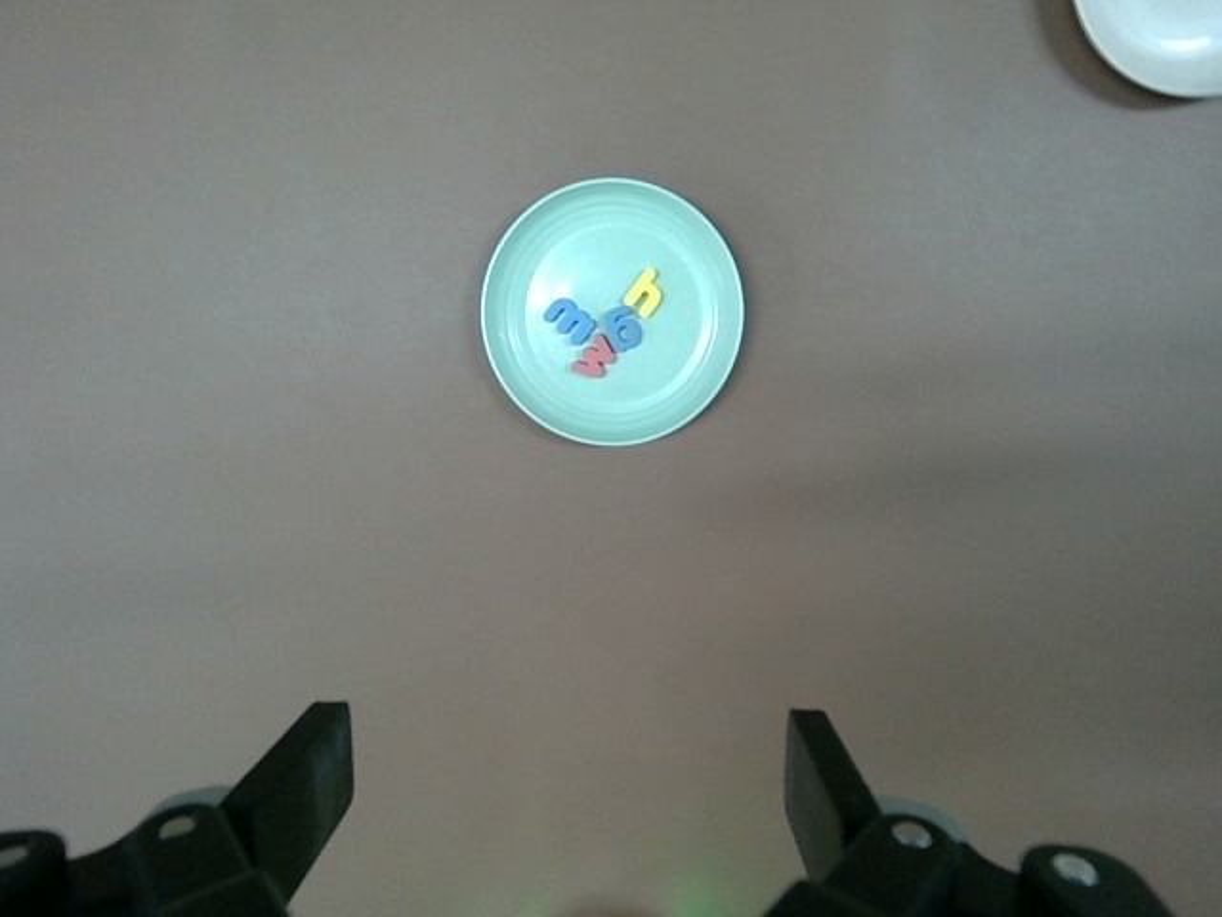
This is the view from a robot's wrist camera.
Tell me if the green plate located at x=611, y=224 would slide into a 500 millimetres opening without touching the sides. yes
